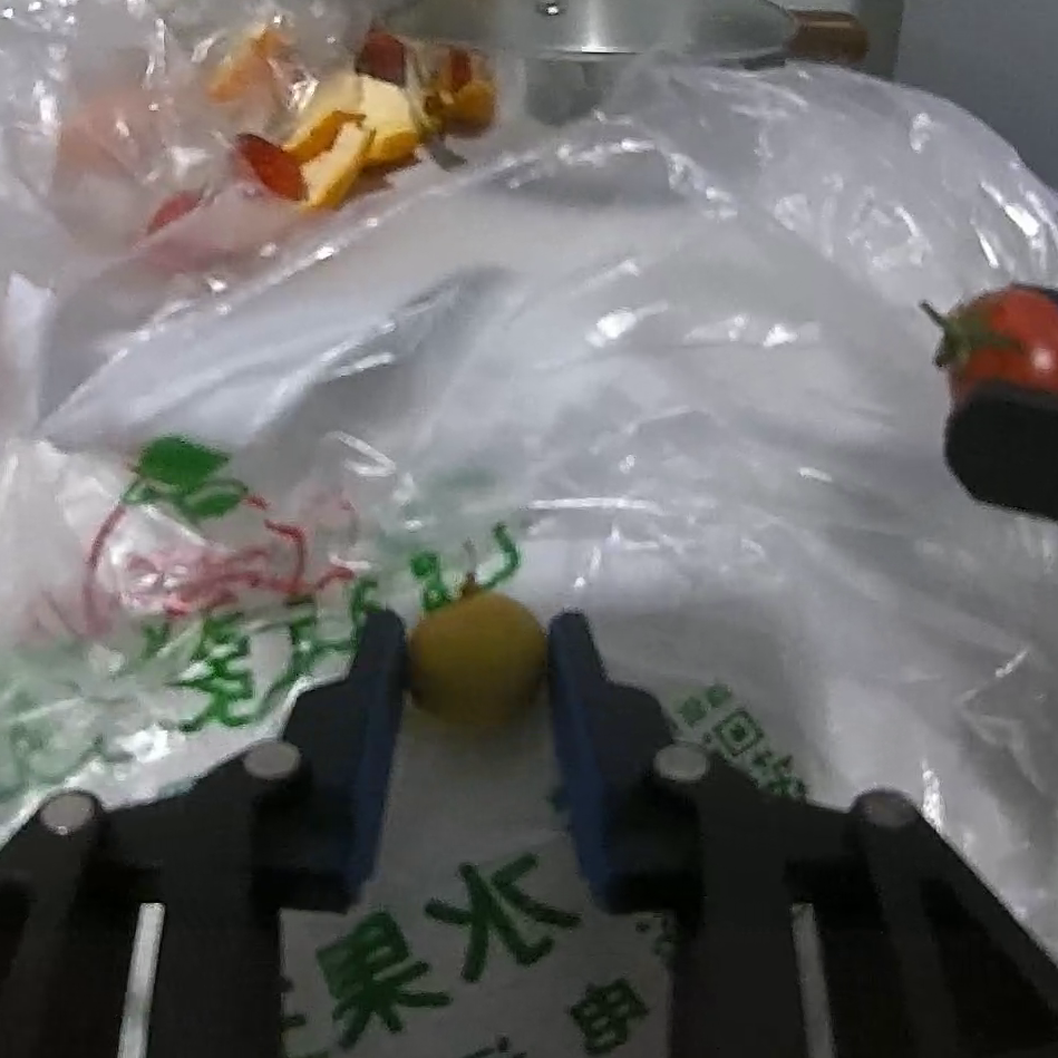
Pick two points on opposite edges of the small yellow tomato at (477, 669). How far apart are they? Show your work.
Actual span: about 2.4 cm
Edges: (477, 590), (477, 727)
Span in the image = 727 - 590 = 137 px
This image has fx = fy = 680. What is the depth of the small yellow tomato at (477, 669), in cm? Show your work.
Distance = focal length * actual span / span in the image = 680 * 2.4 / 137 = 11.9 cm
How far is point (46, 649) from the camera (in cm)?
12.1
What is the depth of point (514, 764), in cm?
11.8
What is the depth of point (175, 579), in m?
0.128
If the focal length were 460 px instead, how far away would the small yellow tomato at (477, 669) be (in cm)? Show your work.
Distance = focal length * actual span / span in the image = 460 * 2.4 / 137 = 8.1 cm
